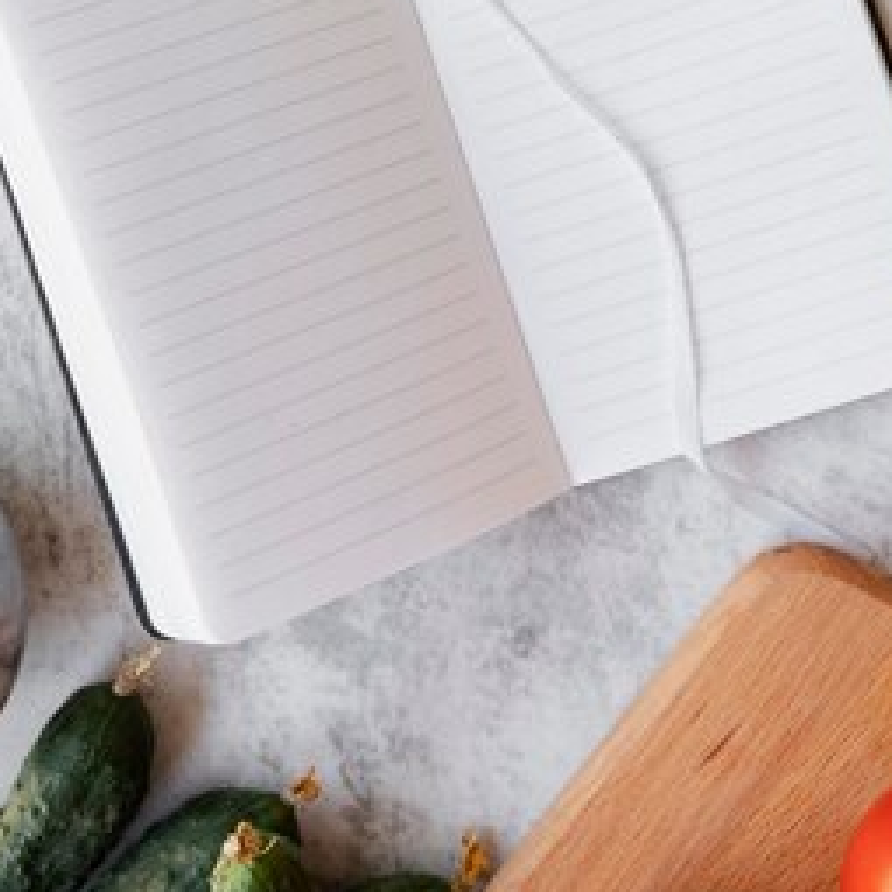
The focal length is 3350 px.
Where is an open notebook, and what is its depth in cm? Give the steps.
Location: (446, 176)
Opposite edges: (61, 344), (865, 8)
Apparent size = √((865 − 61)² + (344 − 8)²) = 871 px
Real size ≈ 19.3 cm
Depth = focal length × real size ÷ apparent size = 3350 × 19.3 ÷ 871 = 74.2 cm
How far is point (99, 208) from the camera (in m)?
0.707
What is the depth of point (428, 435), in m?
0.730
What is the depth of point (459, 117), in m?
0.749
